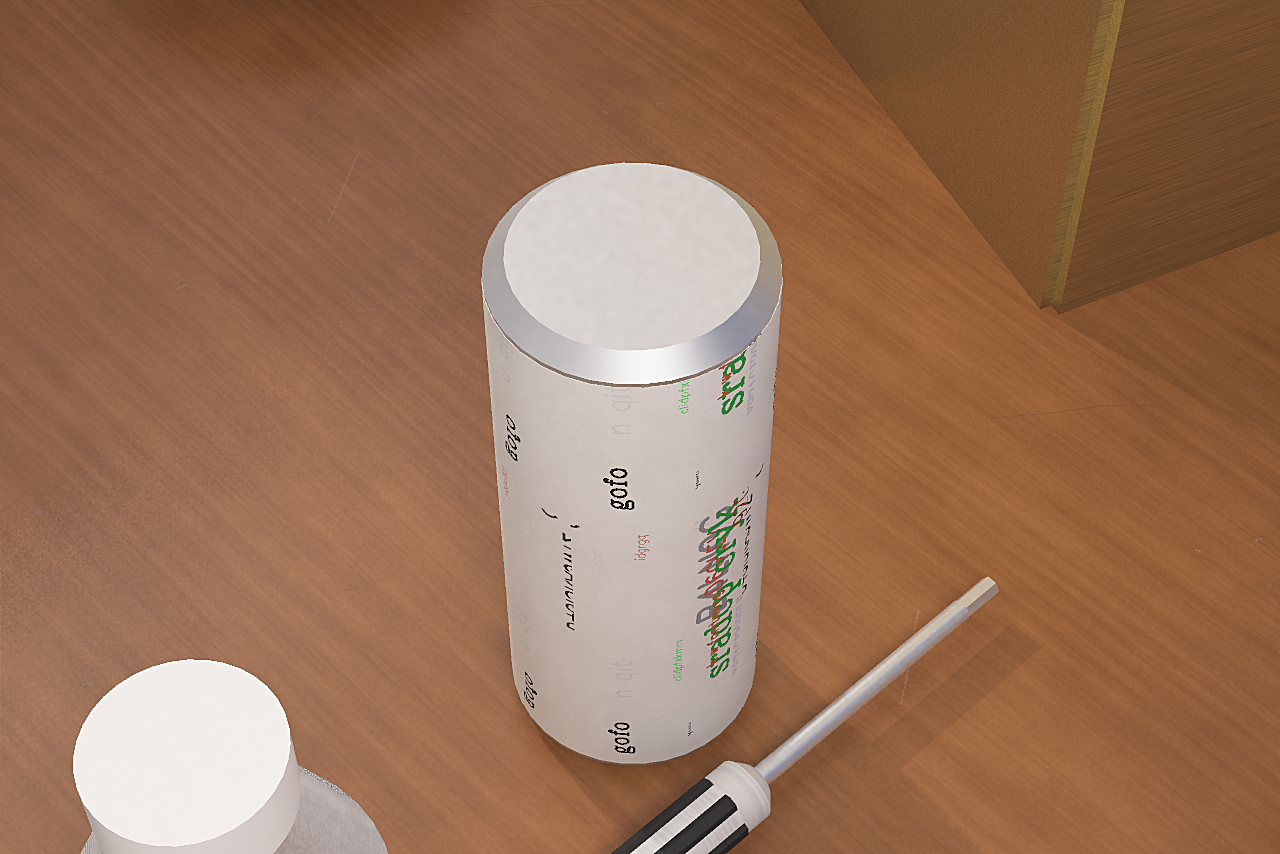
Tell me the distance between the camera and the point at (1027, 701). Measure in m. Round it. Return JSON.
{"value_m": 0.50}
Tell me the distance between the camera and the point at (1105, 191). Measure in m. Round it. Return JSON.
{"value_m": 0.54}
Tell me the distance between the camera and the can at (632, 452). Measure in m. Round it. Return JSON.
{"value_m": 0.41}
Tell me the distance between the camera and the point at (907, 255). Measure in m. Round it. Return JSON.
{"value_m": 0.59}
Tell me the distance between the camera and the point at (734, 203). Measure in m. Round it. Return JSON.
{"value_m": 0.41}
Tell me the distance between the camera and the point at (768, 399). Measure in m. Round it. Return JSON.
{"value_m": 0.42}
